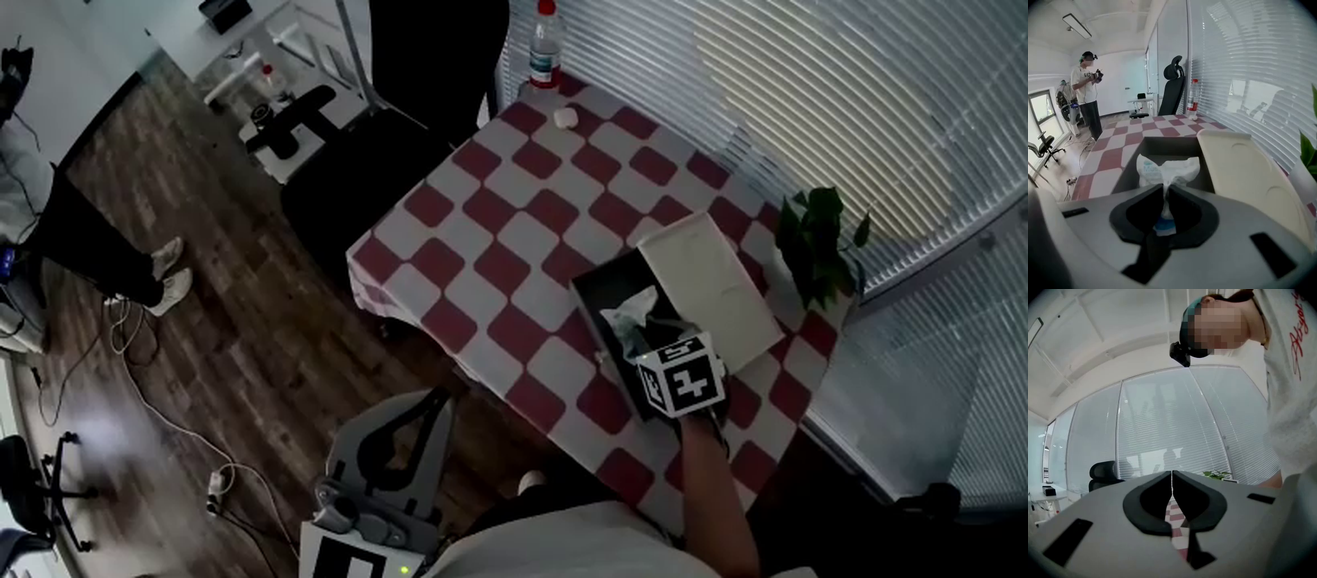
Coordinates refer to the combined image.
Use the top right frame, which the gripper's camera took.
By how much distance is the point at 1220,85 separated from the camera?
1.328 ft

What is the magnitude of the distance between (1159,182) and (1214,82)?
24.25 inches

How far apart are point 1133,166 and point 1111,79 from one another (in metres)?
3.983

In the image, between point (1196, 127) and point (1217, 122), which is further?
point (1217, 122)

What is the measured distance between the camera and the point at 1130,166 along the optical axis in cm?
13.4

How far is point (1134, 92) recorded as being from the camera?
2.952 m

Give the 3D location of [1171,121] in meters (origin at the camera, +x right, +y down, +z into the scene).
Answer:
(-0.004, -0.129, 0.457)

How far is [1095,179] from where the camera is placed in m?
0.148

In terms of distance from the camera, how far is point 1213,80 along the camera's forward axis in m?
0.438

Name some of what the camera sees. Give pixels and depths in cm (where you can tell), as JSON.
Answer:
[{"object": "black box", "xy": [1161, 146], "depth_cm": 20.8}, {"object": "crumpled white bag", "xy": [1169, 166]}]

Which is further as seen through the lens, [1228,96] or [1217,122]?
[1217,122]

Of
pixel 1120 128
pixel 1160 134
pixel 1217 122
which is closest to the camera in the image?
pixel 1160 134

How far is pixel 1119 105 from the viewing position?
9.788 feet

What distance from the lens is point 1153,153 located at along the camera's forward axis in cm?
22.0

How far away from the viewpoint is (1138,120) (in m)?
0.459

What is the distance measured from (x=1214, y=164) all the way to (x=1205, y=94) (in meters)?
0.603

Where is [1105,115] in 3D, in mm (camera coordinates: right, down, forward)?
(-2817, -1256, 2913)

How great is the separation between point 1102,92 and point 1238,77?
405.1 centimetres
